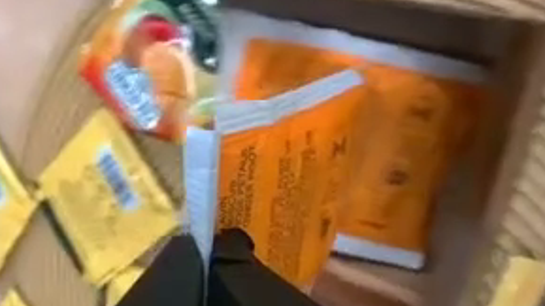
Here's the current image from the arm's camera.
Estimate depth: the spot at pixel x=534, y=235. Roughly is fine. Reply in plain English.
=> From the lens, the spot at pixel x=534, y=235 is about 20cm away.
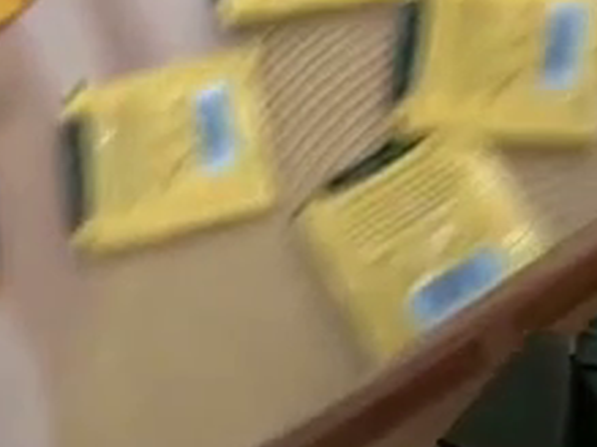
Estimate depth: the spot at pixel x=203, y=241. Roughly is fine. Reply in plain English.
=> From the lens, the spot at pixel x=203, y=241 is about 32cm away.
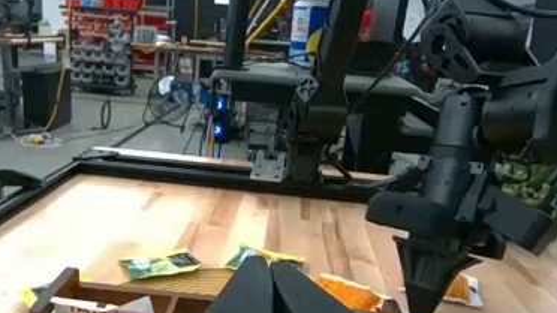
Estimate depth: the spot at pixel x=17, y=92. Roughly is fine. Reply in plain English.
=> From the lens, the spot at pixel x=17, y=92 is about 364cm away.
